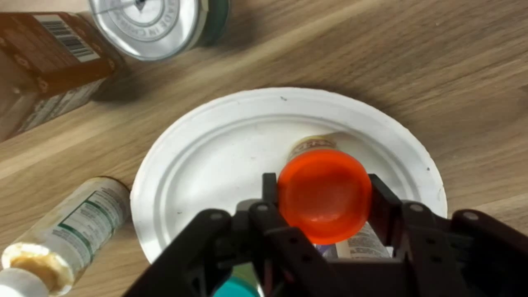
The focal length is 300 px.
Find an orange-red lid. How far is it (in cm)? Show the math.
Position in the image: (326, 201)
Opposite edges: (287, 161), (363, 226)
Size in pixels = sqrt((363 - 287)^2 + (226 - 161)^2) = 100 px
Real size ≈ 5.2 cm
Depth = focal length * real size / size in pixels = 300 * 5.2 / 100 = 15.6 cm
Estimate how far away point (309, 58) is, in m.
0.182
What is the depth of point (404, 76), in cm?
18.1
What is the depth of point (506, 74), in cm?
17.6
